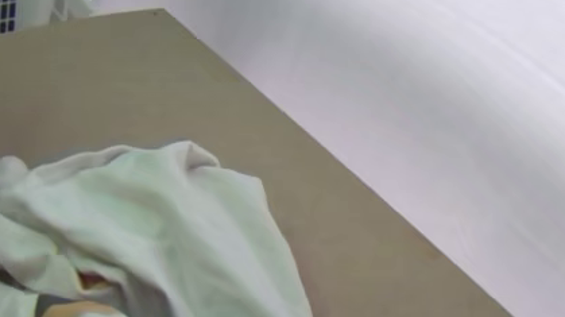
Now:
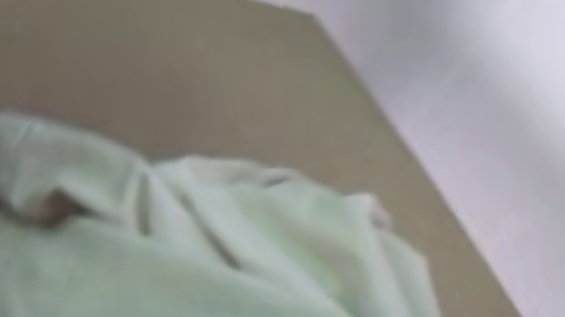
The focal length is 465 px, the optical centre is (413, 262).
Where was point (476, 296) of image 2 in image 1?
[338, 200]
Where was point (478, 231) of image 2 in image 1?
[345, 145]
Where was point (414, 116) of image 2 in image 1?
[265, 64]
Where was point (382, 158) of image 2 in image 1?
[232, 109]
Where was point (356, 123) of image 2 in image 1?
[204, 87]
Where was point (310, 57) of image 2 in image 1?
[158, 45]
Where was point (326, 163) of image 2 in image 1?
[177, 129]
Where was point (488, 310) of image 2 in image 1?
[353, 210]
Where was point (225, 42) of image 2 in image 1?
[78, 60]
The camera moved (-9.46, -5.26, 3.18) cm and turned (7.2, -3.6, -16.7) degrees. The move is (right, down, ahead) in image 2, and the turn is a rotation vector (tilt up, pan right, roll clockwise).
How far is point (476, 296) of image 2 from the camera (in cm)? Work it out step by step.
Match in image 1: (338, 200)
Lens distortion: small
Corrected for the turn = (338, 200) rotated by (-7.2, 3.6, 16.7) degrees = (380, 244)
Shift in x = 380 - 476 = -96 px
Pixels from centre = 380 - 413 = -33 px
Depth = (focal length * move right - pixels from centre * move ahead) / shift = (465 * (-9.46) - (-33) * 3.18) / (-96) = (-4398.9 - (-104.94)) / (-96) = -4293.96 / (-96) = 44.7 cm
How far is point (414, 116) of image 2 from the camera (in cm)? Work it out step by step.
Match in image 1: (265, 64)
Lens distortion: too large to triangulate
Depth by eye ≈ 60.3 cm
